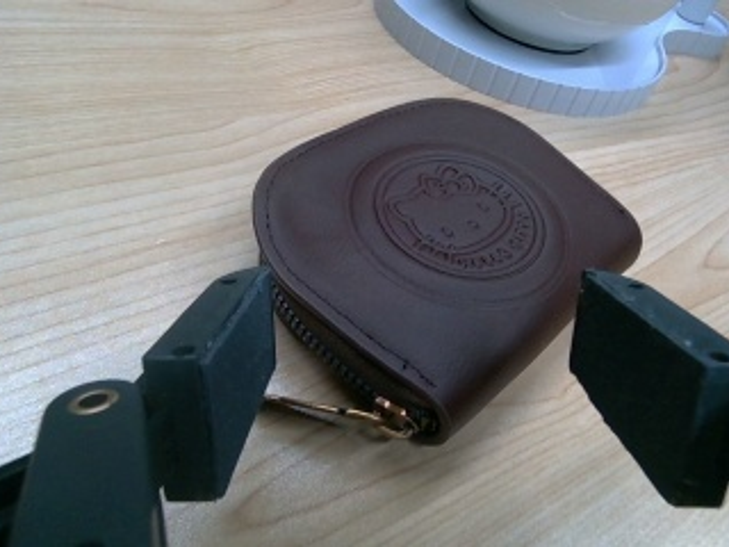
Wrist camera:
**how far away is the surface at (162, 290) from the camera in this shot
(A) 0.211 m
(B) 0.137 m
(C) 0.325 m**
B

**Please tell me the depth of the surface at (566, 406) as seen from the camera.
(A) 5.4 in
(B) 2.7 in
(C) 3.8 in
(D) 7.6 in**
A

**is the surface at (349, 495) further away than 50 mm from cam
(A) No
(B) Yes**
B

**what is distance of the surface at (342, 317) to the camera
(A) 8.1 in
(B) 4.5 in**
B

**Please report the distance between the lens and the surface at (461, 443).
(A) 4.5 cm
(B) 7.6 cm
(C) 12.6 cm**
C

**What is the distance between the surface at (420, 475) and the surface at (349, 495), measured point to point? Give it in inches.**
0.7 in

